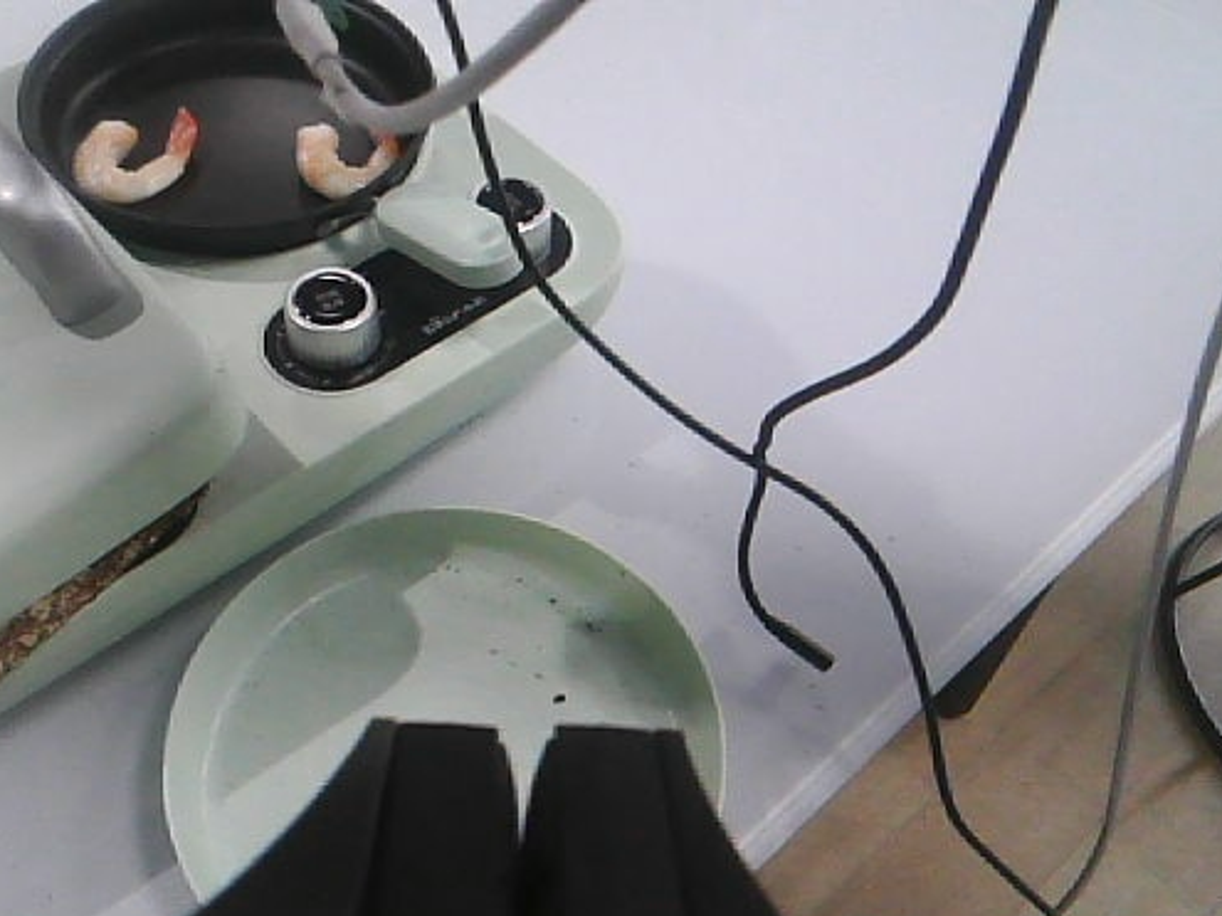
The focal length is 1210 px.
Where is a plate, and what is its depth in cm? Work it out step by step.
Location: (490, 618)
Endpoints: (168, 732), (687, 634)
Size in pixels = √((687 − 168)² + (732 − 634)²) = 528 px
Real size ≈ 18.0 cm
Distance from the camera = focal length × real size / size in pixels = 1210 × 18.0 / 528 = 41.2 cm
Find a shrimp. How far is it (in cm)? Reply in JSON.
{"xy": [112, 141], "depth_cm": 50.0}
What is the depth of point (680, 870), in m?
0.092
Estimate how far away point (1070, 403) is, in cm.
52.7
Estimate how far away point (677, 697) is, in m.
0.428
